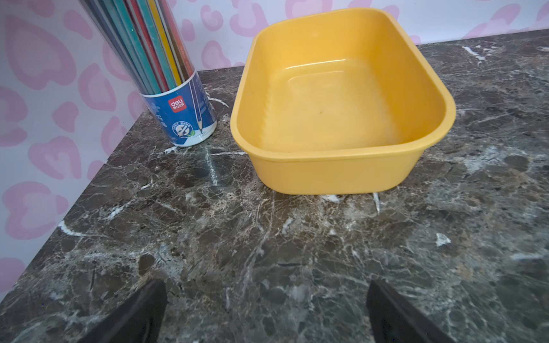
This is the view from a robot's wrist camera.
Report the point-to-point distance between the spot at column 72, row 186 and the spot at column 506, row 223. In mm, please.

464

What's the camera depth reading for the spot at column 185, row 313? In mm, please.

157

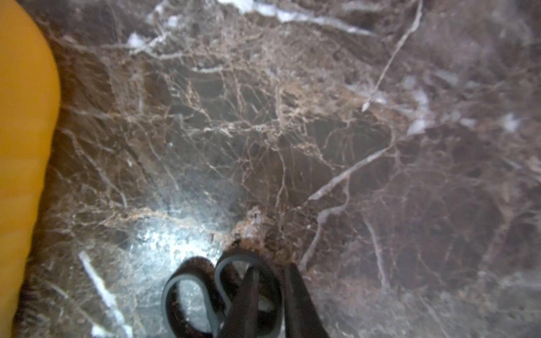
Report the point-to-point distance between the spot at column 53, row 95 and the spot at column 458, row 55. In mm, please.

183

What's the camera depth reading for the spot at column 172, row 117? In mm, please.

91

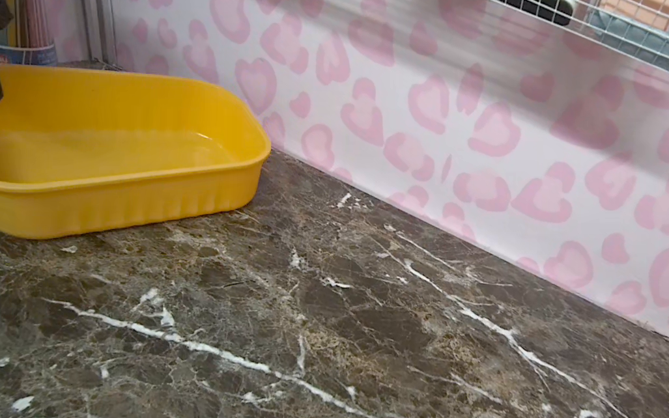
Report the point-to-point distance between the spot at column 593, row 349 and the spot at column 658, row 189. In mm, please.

181

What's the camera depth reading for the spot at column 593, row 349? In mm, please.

390

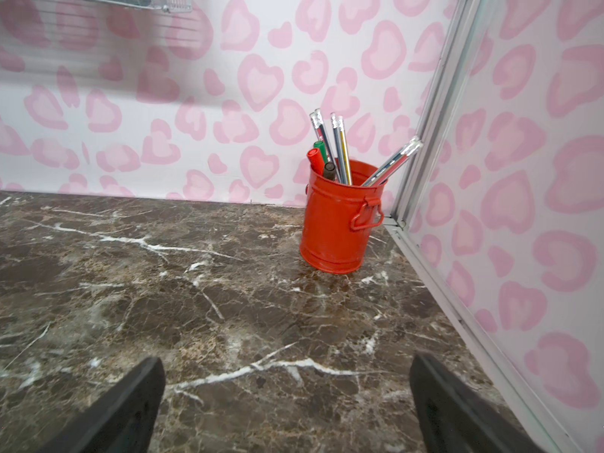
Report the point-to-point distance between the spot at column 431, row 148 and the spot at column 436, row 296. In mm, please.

254

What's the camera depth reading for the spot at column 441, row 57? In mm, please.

418

